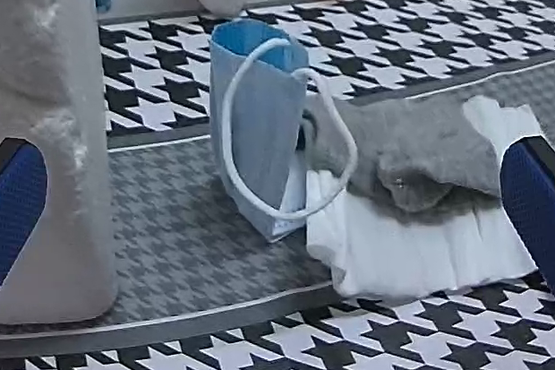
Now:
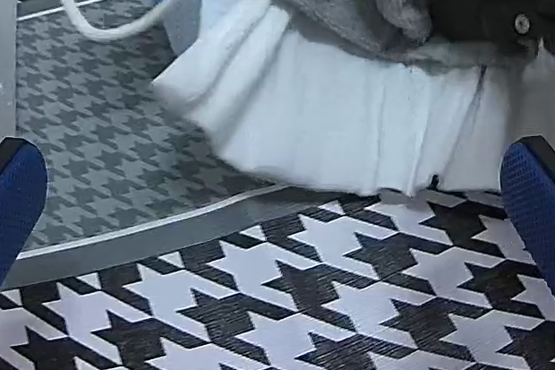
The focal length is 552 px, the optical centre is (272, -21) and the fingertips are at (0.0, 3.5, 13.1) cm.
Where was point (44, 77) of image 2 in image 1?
[132, 199]
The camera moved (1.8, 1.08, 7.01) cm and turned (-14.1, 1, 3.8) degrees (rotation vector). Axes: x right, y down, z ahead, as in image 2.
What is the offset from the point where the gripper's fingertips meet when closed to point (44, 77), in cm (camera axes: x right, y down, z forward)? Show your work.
In image 1: (132, 199)
Lens distortion: noticeable, but triangulation still works here
Corrected for the turn = (132, 199) rotated by (14.1, -1, -3.8) degrees = (141, 62)
Shift in x = 141 - 44 = 97 px
Pixels from centre = 141 - 272 = -131 px
Depth = (focal length × move right - pixels from centre × move ahead) / shift = (552 × 1.8 - (-131) × 7.01) / 97 = (993.6 - (-918.31)) / 97 = 1911.91 / 97 = 19.7 cm
Right of the camera ≈ -8.7 cm
Down from the camera ≈ 3.8 cm
Offset = (right, down, depth) - fingertips = (-8.7, 3.8, 19.7) - (0.0, 3.5, 13.1) = (-8.7, 0.3, 6.6) cm
Would the fingertips close on that exact spot? no
